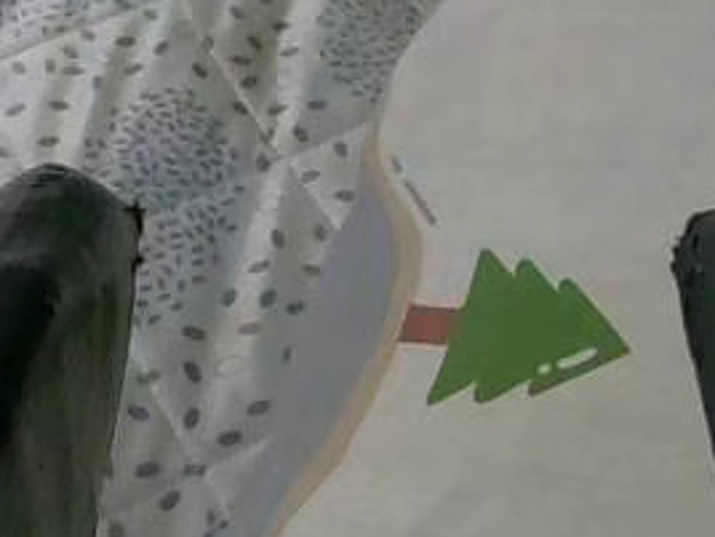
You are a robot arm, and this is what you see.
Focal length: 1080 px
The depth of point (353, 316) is 0.31 m.
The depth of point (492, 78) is 0.32 m.
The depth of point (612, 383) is 0.25 m.
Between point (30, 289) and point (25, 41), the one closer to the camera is point (30, 289).
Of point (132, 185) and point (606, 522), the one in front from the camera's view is point (606, 522).
